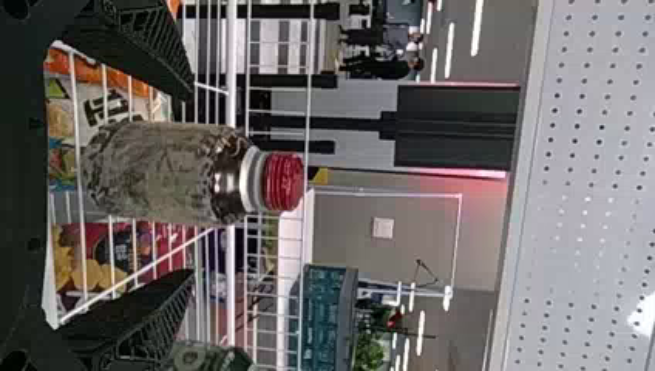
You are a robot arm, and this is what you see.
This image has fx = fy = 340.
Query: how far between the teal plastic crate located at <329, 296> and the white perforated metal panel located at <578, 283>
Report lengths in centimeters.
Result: Approximately 100.2 centimeters.
